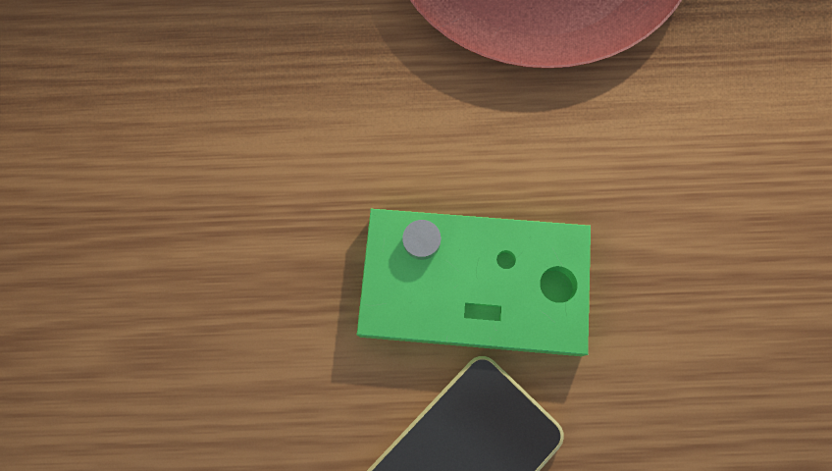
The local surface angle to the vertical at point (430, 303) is 90 degrees.
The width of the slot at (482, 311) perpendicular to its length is 0.9 centimetres.
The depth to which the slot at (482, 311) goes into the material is 0.5 centimetres.
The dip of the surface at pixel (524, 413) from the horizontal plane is 0 degrees.
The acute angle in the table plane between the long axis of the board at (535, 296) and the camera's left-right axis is 5 degrees.
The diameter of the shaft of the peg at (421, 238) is 2.2 centimetres.
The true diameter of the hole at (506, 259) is 1.1 centimetres.
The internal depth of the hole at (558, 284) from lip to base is 1.3 centimetres.
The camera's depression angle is 76 degrees.
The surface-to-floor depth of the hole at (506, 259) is 0.7 centimetres.
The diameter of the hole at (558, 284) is 2.2 centimetres.
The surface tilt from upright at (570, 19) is 90 degrees.
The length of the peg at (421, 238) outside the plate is 0.8 centimetres.
